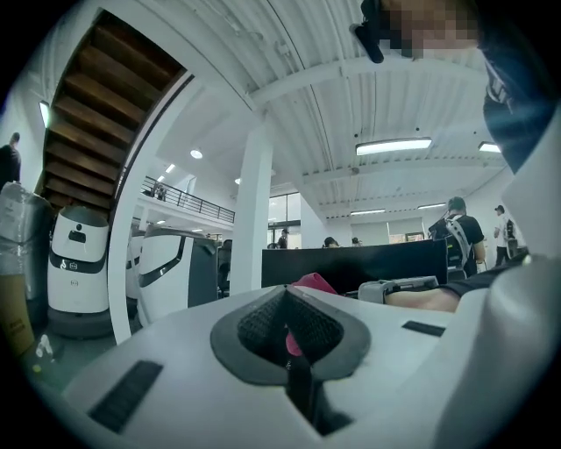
Q1. Pixel column 383, row 177 vs pixel column 386, row 157: how much deeper into the scene is the first?
A1. 0.64 m

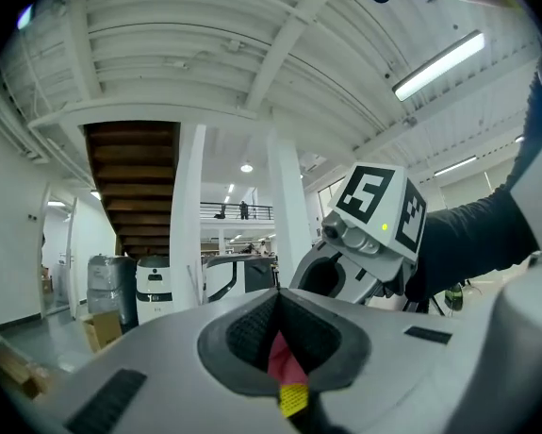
Q2. Pixel column 358, row 107 vs pixel column 405, row 172: how much deeper into the scene is the first?
A2. 1.26 m

